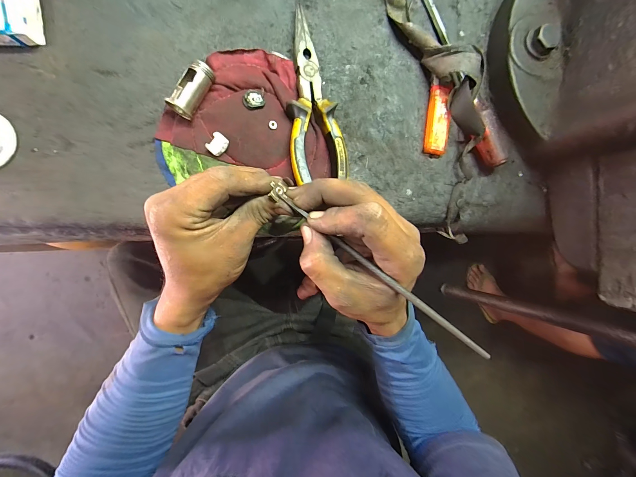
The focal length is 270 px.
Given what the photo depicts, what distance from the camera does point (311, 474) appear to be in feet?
0.761

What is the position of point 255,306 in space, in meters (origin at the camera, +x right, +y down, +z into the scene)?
(-0.134, 0.146, 0.579)

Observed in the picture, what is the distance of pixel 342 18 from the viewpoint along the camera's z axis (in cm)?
27.7

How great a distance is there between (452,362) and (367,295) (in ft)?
4.105

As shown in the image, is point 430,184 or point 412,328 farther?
point 430,184

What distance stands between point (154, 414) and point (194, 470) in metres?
0.064

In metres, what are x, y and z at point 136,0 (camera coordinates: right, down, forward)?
(-0.163, -0.214, 0.244)

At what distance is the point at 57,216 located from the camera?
245mm

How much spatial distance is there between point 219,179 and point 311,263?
0.086m

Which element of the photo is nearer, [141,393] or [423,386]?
[141,393]

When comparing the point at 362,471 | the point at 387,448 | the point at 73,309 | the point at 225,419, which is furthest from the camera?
the point at 73,309

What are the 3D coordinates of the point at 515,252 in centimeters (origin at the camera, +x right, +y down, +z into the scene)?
(100.7, 7.3, 138.2)

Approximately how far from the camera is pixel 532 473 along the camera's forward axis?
53.85 inches

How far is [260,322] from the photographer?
531mm

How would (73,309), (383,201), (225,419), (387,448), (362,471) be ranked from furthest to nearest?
1. (73,309)
2. (225,419)
3. (387,448)
4. (362,471)
5. (383,201)

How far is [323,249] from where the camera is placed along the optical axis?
189 mm

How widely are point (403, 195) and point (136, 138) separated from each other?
0.877 feet

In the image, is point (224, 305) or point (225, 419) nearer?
point (225, 419)

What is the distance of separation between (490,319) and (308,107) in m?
1.410

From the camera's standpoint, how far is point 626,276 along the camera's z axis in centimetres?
24.1

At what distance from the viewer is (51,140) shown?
244 mm

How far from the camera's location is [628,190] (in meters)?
0.239

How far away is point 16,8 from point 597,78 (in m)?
0.501
